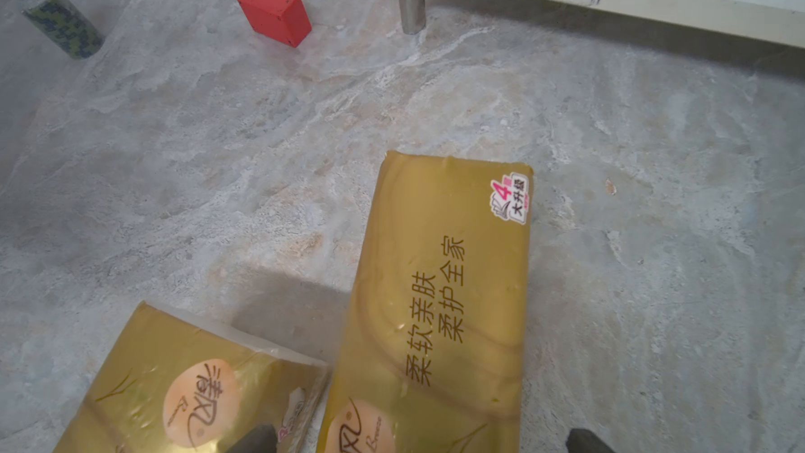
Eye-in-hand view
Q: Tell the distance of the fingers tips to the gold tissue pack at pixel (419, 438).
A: About 17 mm
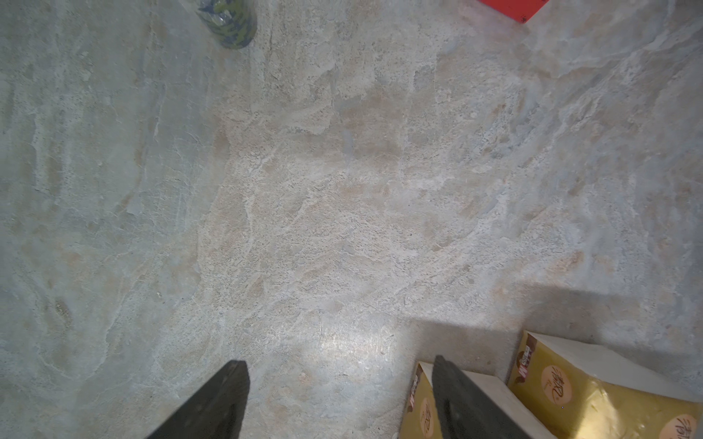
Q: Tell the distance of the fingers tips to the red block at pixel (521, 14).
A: About 273 mm
